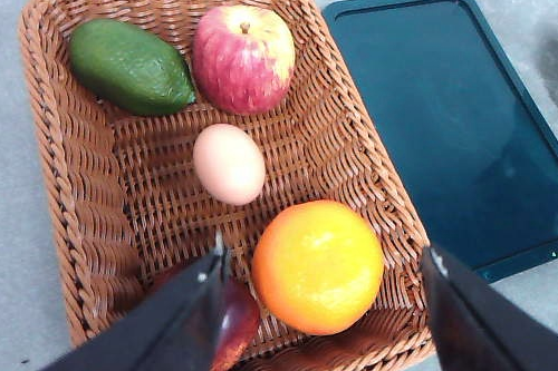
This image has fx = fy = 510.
Input: between the apple at (x=242, y=54) and the orange fruit at (x=317, y=267) which is further from camera
Reply in plain English.
Output: The apple, by depth.
Input: Determine the physical width of the orange fruit at (x=317, y=267). Reply in plain English.
Output: About 73 mm across.
Input: is the apple at (x=242, y=54) thinner than 80 mm across
Output: Yes
